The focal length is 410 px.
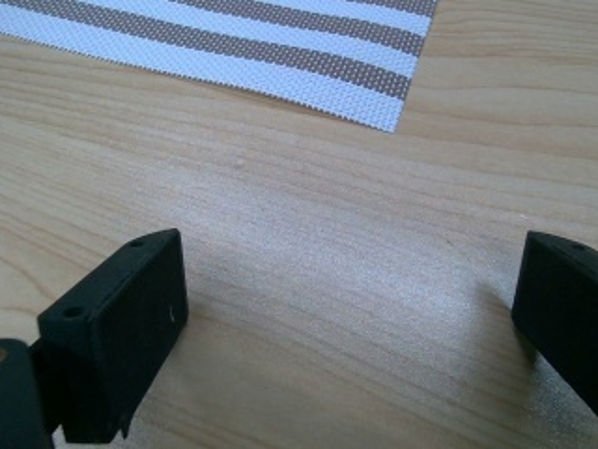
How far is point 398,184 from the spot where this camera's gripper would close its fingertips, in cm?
2.6

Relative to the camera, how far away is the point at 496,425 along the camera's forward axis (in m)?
0.088

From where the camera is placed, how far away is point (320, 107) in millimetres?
135

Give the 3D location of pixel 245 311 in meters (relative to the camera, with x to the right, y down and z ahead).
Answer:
(-0.013, 0.022, 0.103)

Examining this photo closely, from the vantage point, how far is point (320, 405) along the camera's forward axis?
0.302 feet

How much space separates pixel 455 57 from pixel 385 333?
0.106 metres

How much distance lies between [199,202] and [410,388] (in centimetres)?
7.5

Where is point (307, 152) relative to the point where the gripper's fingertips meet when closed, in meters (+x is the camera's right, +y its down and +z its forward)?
(-0.011, -0.029, 0.014)

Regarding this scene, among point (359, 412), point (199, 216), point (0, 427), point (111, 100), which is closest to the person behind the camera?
point (0, 427)

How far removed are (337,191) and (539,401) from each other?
0.238 ft

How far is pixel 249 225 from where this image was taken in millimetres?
115

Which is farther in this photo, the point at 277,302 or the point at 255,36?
the point at 255,36

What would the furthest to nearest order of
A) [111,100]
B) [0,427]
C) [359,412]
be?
1. [111,100]
2. [359,412]
3. [0,427]

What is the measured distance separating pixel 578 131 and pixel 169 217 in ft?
0.430

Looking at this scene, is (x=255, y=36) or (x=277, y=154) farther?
(x=255, y=36)

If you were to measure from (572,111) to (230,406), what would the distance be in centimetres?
13.9

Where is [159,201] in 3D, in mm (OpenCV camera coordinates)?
(-40, -7, 120)

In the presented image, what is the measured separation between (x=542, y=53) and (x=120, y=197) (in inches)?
6.10

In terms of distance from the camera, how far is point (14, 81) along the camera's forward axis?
0.145 m

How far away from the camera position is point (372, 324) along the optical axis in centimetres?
10.0

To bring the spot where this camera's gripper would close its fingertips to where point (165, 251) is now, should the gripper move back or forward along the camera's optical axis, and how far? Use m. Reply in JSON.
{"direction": "back", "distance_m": 0.033}

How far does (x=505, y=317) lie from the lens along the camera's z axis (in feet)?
0.328

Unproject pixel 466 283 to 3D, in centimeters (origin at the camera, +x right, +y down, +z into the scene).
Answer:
(4.4, 1.5, 10.4)

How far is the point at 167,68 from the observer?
0.145 metres

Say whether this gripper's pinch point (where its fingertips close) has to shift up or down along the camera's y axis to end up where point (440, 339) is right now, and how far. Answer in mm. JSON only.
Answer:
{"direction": "down", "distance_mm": 22}

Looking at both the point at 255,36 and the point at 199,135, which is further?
the point at 255,36

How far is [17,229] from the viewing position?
0.383 ft
